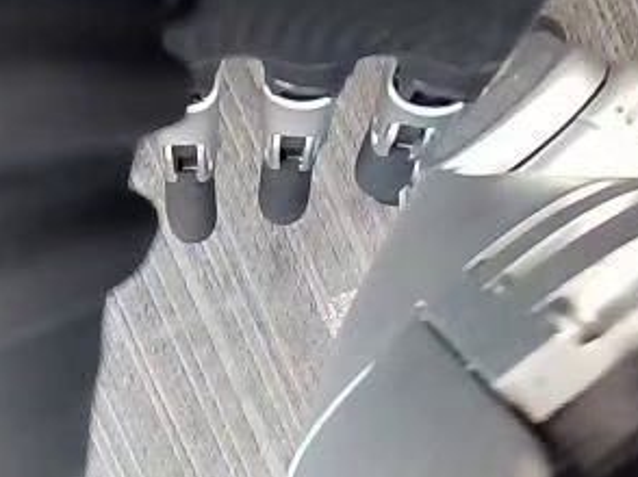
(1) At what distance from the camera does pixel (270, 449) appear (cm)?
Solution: Its depth is about 57.4 cm.
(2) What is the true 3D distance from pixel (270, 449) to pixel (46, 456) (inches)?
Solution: Estimated: 21.1 in.
